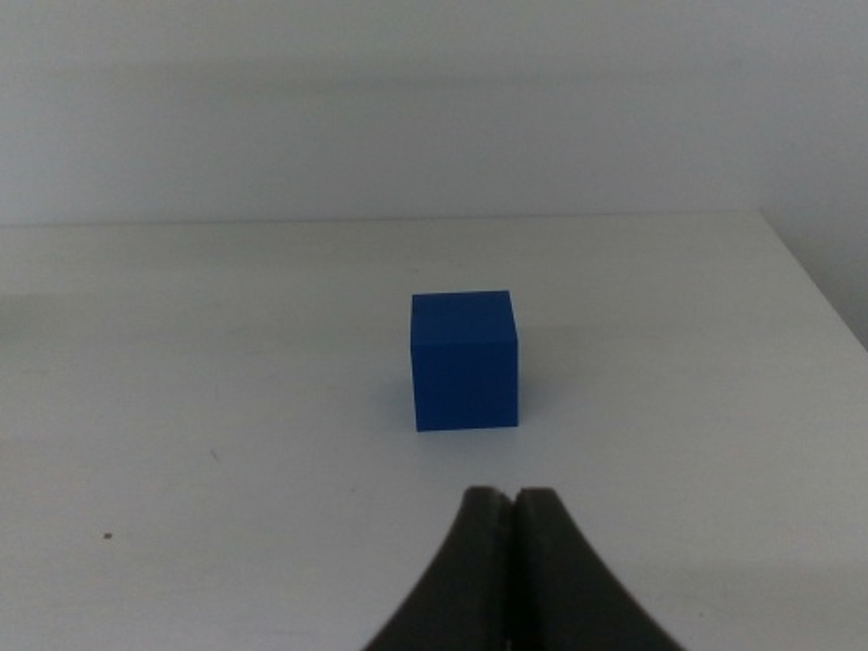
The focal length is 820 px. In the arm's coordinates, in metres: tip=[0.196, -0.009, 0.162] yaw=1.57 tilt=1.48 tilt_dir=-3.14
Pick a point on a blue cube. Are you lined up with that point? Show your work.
Blue cube: at (465, 360)
Going straight down, the gripper lands: below the picture
Gap right in the picture ≈ -0.011 m
Gap up in the picture ≈ 0.246 m
Picture right, in the arm's axes = (cos(yaw), sin(yaw)) = (cos(1.57), sin(1.57)) = (0.001, 1.000)
Picture up, in the arm's axes = (-sin(yaw), cos(yaw)) = (-1.000, 0.001)
Move = gap right * picture right + gap up * picture up = -0.011 * (0.001, 1.000) + 0.246 * (-1.000, 0.001) = (-0.246, -0.011) m
New position = tip + move = (0.196, -0.009) + (-0.246, -0.011) = (-0.050, -0.020) m
Distance to move = sqrt((-0.246)^2 + (-0.011)^2) = 0.246 m
Lined up (within 0.02 m)? 0.246 >= 0.02, so no
